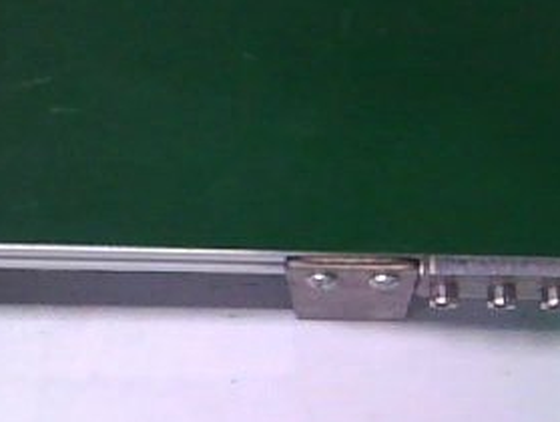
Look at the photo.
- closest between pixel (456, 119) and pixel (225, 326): Pixel (456, 119)
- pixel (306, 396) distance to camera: 295 millimetres
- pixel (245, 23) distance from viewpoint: 258 millimetres
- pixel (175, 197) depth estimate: 245 millimetres
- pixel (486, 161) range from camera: 244 millimetres
